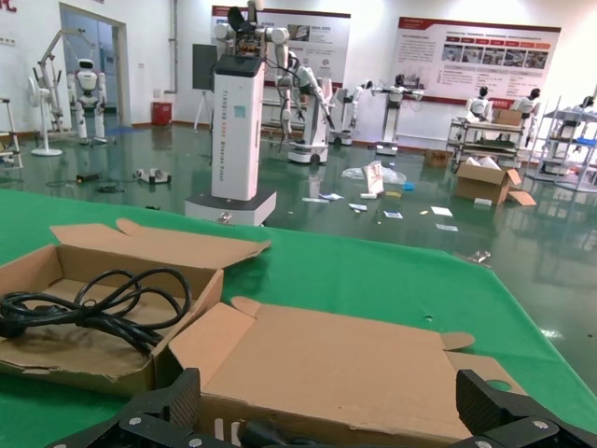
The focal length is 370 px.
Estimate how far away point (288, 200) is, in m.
3.764
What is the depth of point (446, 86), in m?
6.335
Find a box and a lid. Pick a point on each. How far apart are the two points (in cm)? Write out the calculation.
Box: at (71, 355), depth ≈ 38.1 cm
Lid: at (156, 245), depth ≈ 61.8 cm
Gap across the image ≈ 10.4 cm
Depth gap = 61.8 - 38.1 = 23.7 cm
Total distance = √(gap across the image² + depth gap²) = √(10.4² + 23.7²) = 25.9 cm
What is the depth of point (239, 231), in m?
0.761
